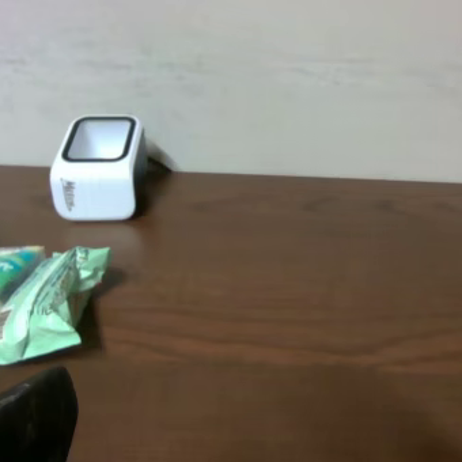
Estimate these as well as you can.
Lengthwise, the teal packet at (31, 328) comes in at around 10.6 centimeters.
Seen from the camera, the teal packet at (31, 328) lies at a depth of 29.8 centimeters.
